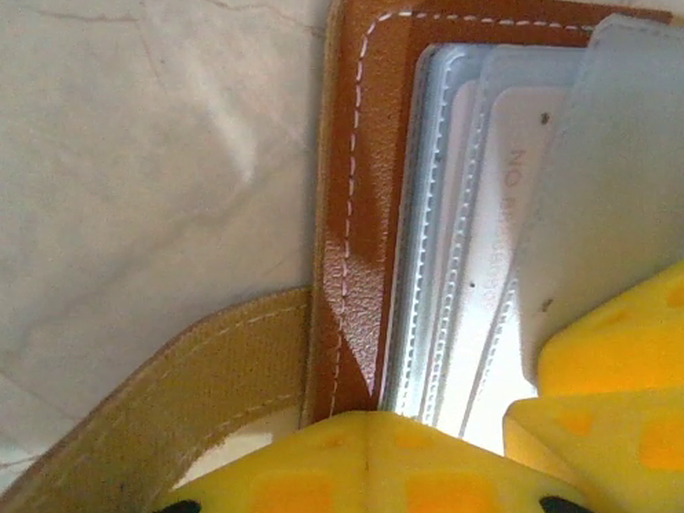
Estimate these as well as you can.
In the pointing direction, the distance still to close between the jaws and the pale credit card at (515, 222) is one centimetre.
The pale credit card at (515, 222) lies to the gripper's right.
